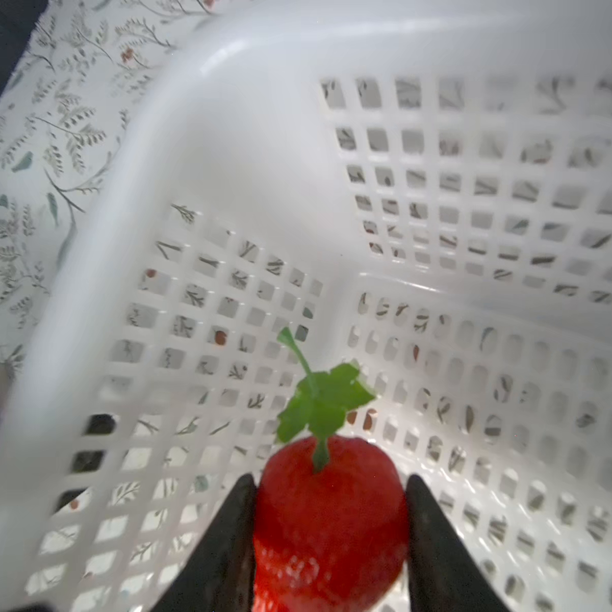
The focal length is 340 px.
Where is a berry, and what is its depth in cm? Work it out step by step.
Pixel: (329, 525)
Edges: (254, 523), (408, 523)
Size in pixels = 408 - 254 = 154 px
Physical size ≈ 3.6 cm
Depth = focal length * physical size / size in pixels = 340 * 3.6 / 154 = 7.9 cm
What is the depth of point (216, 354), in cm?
12.4
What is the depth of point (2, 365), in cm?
26.6
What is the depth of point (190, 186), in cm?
9.9
